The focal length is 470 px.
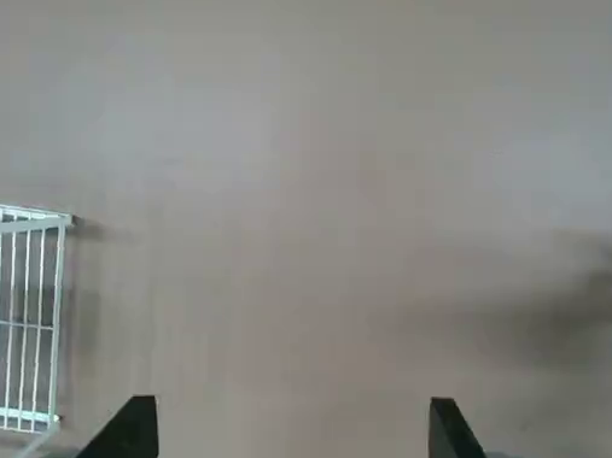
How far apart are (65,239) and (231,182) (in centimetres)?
23.5

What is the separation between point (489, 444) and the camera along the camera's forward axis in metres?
0.621

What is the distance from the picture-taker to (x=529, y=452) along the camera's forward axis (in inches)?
24.36

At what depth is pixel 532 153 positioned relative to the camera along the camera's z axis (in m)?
0.596

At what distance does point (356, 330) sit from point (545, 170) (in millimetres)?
322

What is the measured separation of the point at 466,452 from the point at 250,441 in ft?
1.964

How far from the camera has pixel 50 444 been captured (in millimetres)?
653

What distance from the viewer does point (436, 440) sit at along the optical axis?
0.124 meters

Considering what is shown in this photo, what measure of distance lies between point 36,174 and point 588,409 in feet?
2.643

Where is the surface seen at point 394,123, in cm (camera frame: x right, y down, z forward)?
(11.3, -13.5, 60.3)

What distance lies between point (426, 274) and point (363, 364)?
0.148 metres

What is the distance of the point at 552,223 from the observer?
0.600 meters

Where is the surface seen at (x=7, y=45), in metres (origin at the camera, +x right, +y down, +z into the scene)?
(-0.380, -0.235, 0.618)

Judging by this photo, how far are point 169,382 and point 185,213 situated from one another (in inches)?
9.18

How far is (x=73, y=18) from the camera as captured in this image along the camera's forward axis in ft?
2.009

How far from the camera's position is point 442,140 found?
0.601 meters

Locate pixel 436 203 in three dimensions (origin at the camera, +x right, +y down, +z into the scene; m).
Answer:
(0.170, -0.033, 0.607)

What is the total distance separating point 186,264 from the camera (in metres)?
0.626
